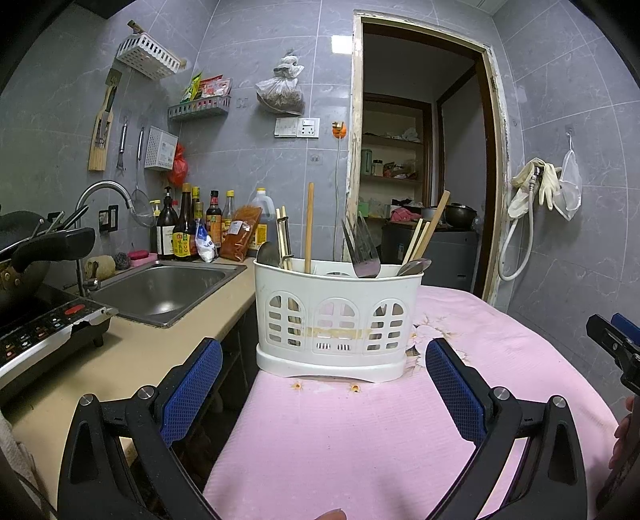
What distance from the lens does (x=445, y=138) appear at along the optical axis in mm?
1720

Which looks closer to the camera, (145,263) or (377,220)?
(145,263)

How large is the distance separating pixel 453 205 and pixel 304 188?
3.359ft

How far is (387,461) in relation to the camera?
15.0cm

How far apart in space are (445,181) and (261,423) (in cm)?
216.0

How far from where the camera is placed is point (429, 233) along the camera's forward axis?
26.4 cm

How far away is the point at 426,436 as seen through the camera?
0.564ft

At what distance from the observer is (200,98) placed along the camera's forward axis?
0.722 m

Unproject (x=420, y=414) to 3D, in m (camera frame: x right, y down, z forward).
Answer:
(0.100, 0.145, 0.202)

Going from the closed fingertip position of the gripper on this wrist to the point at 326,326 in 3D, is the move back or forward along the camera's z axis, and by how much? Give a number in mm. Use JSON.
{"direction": "forward", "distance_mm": 116}

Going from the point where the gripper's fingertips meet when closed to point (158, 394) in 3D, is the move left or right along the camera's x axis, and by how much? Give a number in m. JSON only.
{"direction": "left", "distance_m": 0.055}

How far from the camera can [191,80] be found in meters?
0.725

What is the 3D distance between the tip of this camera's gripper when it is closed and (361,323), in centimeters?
12.2

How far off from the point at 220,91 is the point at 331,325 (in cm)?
98.7

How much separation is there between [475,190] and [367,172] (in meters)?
1.033

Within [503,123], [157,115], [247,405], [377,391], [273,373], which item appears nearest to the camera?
[247,405]

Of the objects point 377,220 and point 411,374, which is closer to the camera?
point 411,374

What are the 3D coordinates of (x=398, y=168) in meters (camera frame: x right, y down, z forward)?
(0.718, -0.956, 2.090)

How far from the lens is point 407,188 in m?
2.149

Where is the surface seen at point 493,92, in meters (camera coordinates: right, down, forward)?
(0.862, -0.894, 0.756)

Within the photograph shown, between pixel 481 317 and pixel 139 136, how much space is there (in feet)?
3.798

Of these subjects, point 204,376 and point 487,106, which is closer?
point 204,376

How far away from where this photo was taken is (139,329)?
0.996 ft

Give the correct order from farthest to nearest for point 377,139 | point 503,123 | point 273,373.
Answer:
1. point 377,139
2. point 503,123
3. point 273,373

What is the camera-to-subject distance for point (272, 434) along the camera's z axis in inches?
6.99

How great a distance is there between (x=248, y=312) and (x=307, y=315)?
0.275 metres

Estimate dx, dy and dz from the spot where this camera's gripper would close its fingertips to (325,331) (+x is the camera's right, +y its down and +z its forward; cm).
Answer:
(0.4, 2.9, 11.7)
